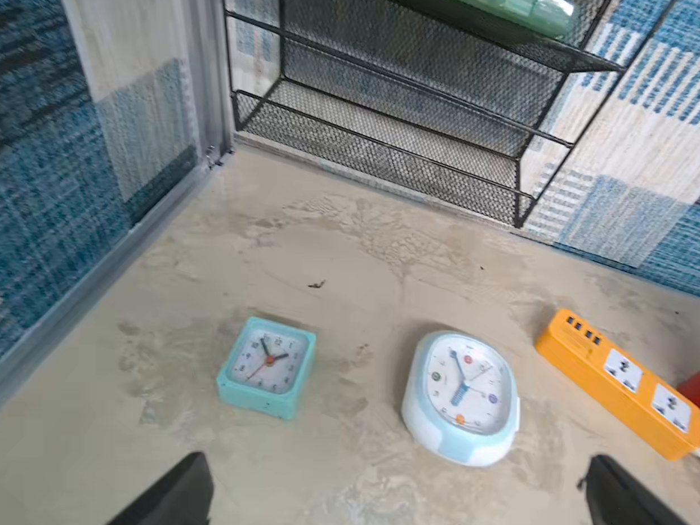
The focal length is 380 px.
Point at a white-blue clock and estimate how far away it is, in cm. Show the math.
Location: (460, 401)
Endpoints: (449, 460), (479, 340)
Size in the image = √((479 - 449)² + (460 - 340)²) = 124 px
True size ≈ 9.9 cm
Depth = focal length × true size / size in the image = 380 × 9.9 / 124 = 30.3 cm
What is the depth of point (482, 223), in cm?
53.6
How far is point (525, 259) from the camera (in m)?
0.504
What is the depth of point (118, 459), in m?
0.253
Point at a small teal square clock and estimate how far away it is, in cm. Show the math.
Location: (269, 364)
Endpoints: (229, 356), (306, 378)
Size in the image = √((306 - 229)² + (378 - 356)²) = 80 px
True size ≈ 6.0 cm
Depth = focal length × true size / size in the image = 380 × 6.0 / 80 = 28.5 cm
